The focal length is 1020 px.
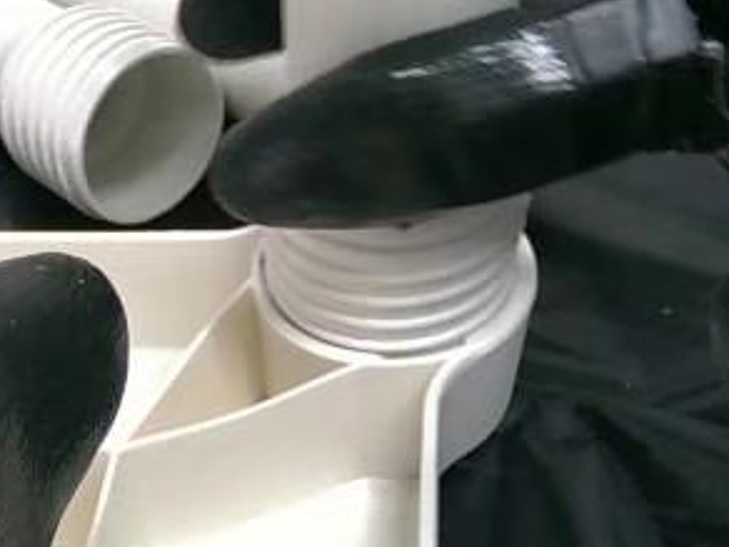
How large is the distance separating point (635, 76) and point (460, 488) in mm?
82

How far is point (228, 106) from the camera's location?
0.248m

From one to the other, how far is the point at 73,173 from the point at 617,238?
122 millimetres

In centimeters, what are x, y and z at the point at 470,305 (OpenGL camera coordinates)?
(1.8, -0.5, -17.2)

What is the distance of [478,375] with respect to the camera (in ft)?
0.581

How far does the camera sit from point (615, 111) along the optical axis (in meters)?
0.136

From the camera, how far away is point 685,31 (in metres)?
0.135

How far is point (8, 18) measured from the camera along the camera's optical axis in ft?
0.797

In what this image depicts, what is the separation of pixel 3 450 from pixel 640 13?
10.1 cm

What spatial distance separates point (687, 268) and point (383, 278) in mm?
90

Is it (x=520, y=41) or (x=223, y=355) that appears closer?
(x=520, y=41)

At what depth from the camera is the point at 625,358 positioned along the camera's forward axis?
0.204m

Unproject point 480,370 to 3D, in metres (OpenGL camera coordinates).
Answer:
(0.020, -0.017, -0.177)

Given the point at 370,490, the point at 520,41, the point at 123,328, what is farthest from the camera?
the point at 370,490

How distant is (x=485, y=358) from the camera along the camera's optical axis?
0.575 feet

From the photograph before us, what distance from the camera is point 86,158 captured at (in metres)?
0.232

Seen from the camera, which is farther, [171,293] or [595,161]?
[171,293]

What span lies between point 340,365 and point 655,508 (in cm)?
5.9

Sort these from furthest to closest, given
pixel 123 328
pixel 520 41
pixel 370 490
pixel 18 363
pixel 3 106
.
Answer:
pixel 3 106 > pixel 370 490 > pixel 520 41 > pixel 123 328 > pixel 18 363

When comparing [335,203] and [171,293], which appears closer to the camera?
[335,203]

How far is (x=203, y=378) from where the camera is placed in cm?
18.4

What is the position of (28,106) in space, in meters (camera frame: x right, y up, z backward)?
(-0.075, 0.038, -0.225)

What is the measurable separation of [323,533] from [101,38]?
125 mm
